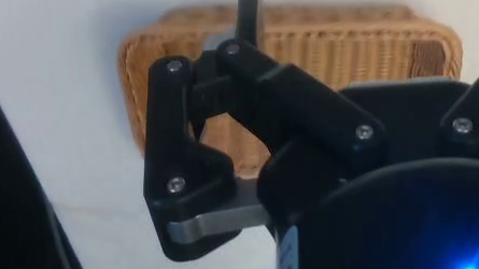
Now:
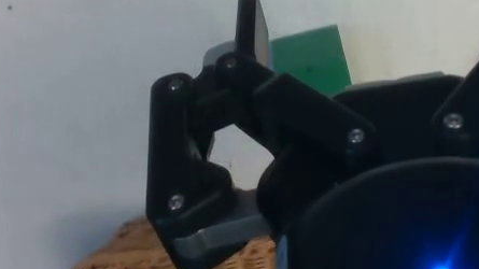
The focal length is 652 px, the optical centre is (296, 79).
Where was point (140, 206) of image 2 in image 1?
out of view
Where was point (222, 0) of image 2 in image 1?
out of view
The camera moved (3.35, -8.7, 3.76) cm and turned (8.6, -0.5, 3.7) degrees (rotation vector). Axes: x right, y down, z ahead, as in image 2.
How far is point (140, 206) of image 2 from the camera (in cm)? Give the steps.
In image 1: out of view, so can't triangulate
Depth by eye ≈ 56.1 cm
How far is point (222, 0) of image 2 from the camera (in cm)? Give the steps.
In image 1: out of view, so can't triangulate
Depth by eye ≈ 46.6 cm
